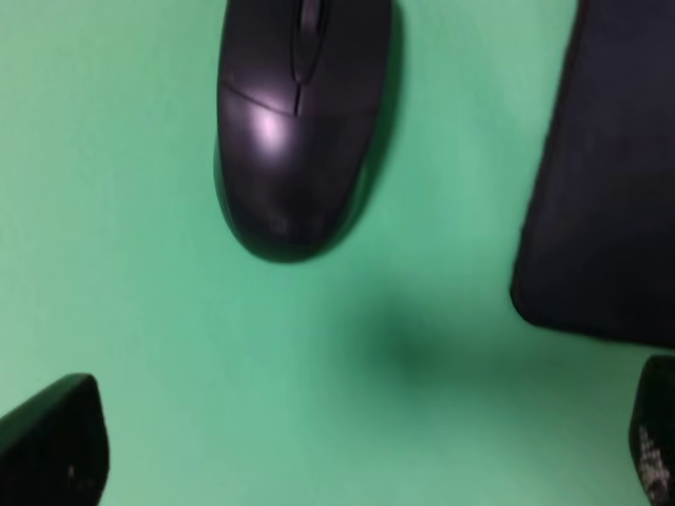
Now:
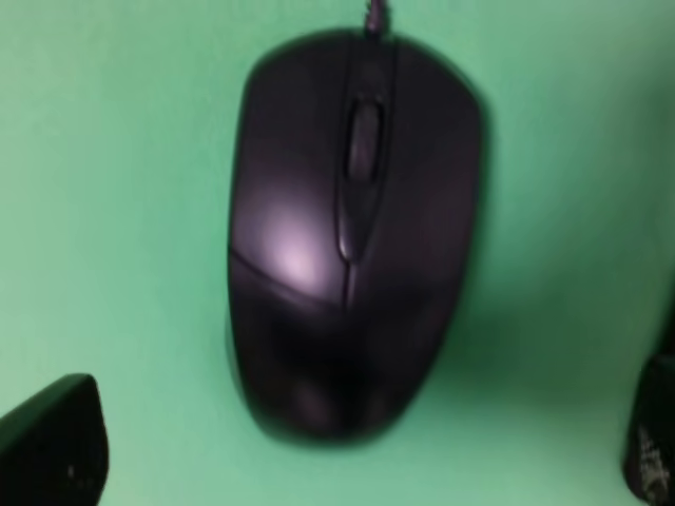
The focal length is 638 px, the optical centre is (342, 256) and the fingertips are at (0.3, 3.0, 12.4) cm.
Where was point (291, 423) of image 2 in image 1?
[260, 219]
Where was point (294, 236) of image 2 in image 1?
[263, 68]
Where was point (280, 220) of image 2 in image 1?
[254, 59]
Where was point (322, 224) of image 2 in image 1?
[282, 60]
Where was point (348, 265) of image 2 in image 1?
[299, 86]
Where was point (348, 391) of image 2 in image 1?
[300, 187]
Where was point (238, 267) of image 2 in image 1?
[225, 92]
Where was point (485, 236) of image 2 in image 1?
[401, 108]
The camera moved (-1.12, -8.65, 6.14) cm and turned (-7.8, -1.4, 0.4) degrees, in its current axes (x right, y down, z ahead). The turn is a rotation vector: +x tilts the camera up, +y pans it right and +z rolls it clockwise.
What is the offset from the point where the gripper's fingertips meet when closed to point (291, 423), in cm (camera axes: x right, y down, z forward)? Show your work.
In image 1: (260, 219)
Lens distortion: small
Corrected for the turn = (260, 219) rotated by (7.8, 1.4, -0.4) degrees = (274, 131)
Disparity in y = 131 − 423 = -292 px
Pixels from centre = 131 − 256 = -125 px
Depth = (focal length × move down − pixels from centre × move ahead) ÷ disparity = (638 × (-8.65) − (-125) × 6.14) ÷ (-292) = (-5518.7 − (-767.5)) ÷ (-292) = -4751.2 ÷ (-292) = 16.3 cm
Right of the camera = (x − centre x) × depth ÷ focal length = (291 − 342) × 16.3 ÷ 638 = -1.3 cm
Down from the camera = (y − centre y) × depth ÷ focal length = (423 − 256) × 16.3 ÷ 638 = 4.3 cm
From the fingertips = (right, down, depth) − fingertips = (-1.3, 4.3, 16.3) − (0.3, 3.0, 12.4) = (-1.6, 1.3, 3.9) cm
Between the fingers? no
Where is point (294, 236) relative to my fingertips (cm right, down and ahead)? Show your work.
In image 1: (263, 68)
Lens distortion: small
Corrected for the turn = (263, 68) rotated by (7.8, 1.4, -0.4) degrees = (273, -30)
Disparity in y = -30 − 236 = -266 px
Pixels from centre = -30 − 256 = -286 px
Depth = (focal length × move down − pixels from centre × move ahead) ÷ disparity = (638 × (-8.65) − (-286) × 6.14) ÷ (-266) = (-5518.7 − (-1756.04)) ÷ (-266) = -3762.66 ÷ (-266) = 14.1 cm
Right of the camera = (x − centre x) × depth ÷ focal length = (294 − 342) × 14.1 ÷ 638 = -1.1 cm
Down from the camera = (y − centre y) × depth ÷ focal length = (236 − 256) × 14.1 ÷ 638 = -0.4 cm
From the fingertips = (right, down, depth) − fingertips = (-1.1, -0.4, 14.1) − (0.3, 3.0, 12.4) = (-1.4, -3.4, 1.7) cm
Between the fingers? no
